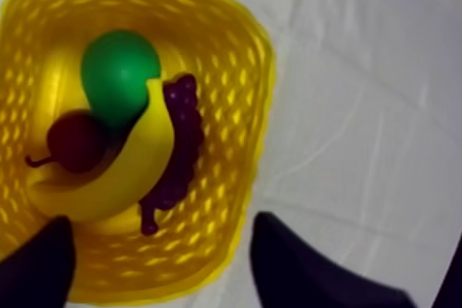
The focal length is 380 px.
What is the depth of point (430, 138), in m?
0.416
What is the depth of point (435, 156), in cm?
42.4
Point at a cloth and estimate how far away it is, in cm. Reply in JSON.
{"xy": [372, 159], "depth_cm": 39.0}
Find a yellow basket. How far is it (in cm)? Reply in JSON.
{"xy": [78, 0], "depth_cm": 23.8}
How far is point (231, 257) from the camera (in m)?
0.245
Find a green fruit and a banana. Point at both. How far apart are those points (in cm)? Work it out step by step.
Green fruit: at (121, 63), depth ≈ 25.2 cm
Banana: at (94, 201), depth ≈ 25.6 cm
Offset across the image ≈ 9.7 cm
Depth offset = 25.6 − 25.2 = 0.4 cm
Total distance = √(offset across the image² + depth offset²) = √(9.7² + 0.4²) = 9.7 cm
